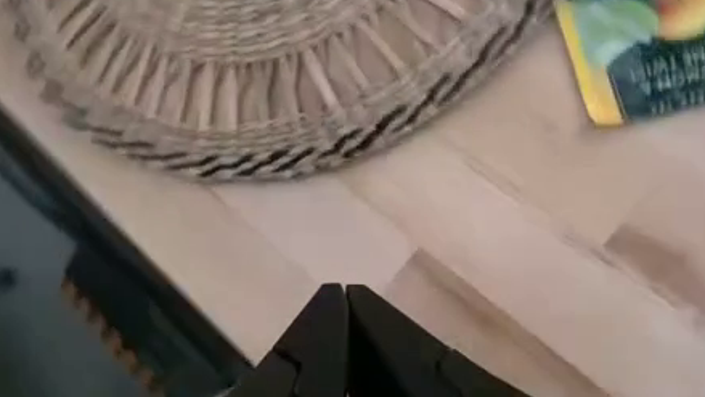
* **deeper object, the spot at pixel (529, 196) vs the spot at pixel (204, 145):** The spot at pixel (204, 145).
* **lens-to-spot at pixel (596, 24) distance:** 22.6 cm.
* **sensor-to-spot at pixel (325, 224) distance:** 24.2 cm.
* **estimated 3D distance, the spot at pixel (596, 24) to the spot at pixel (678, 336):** 12.6 cm.
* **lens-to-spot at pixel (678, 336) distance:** 20.2 cm.
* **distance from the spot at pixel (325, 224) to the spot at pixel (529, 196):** 8.8 cm.
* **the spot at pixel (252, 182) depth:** 25.4 cm.
